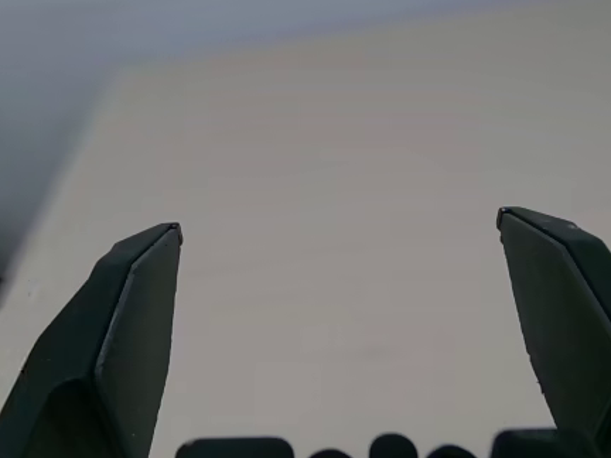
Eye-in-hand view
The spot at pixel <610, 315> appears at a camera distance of 83 mm.
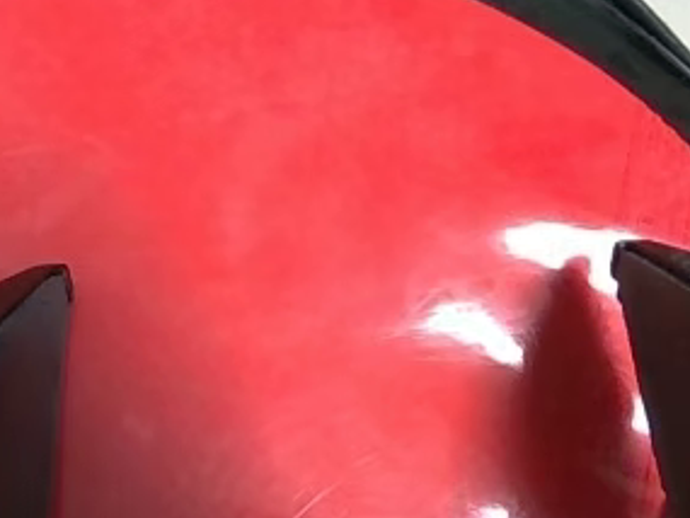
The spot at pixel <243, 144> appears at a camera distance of 140 mm.
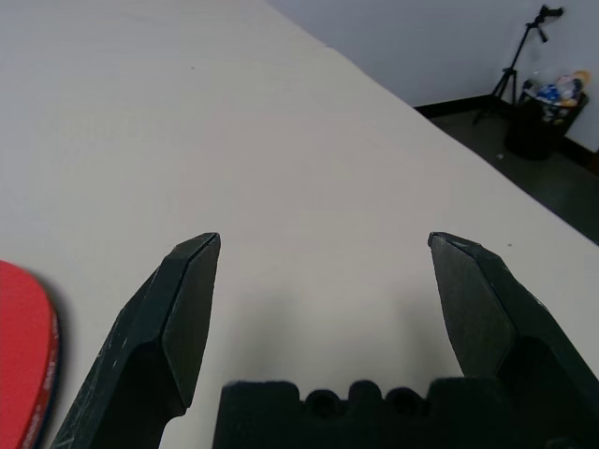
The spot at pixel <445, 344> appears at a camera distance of 149 mm.
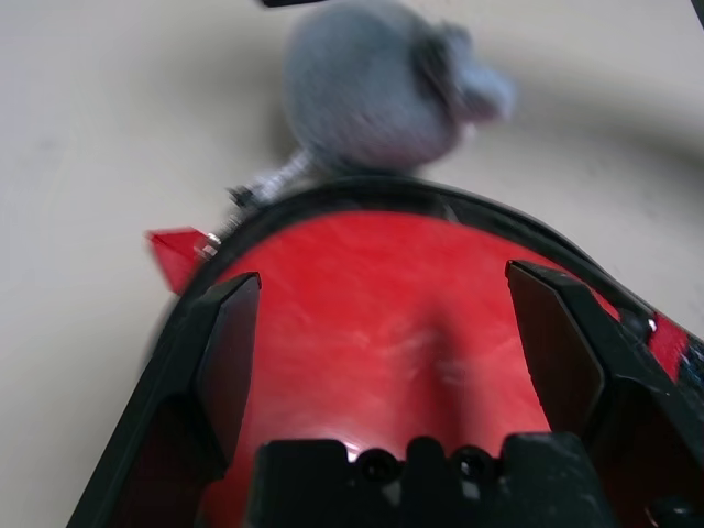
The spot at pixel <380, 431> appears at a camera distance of 123 mm.
